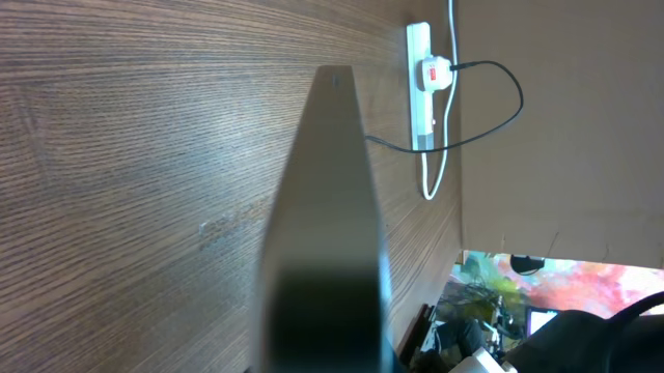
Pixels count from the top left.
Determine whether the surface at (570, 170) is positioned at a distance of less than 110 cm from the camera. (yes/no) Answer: yes
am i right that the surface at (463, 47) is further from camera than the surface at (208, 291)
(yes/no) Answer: yes
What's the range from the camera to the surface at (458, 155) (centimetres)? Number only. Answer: 85.0
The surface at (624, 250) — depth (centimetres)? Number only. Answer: 77.7
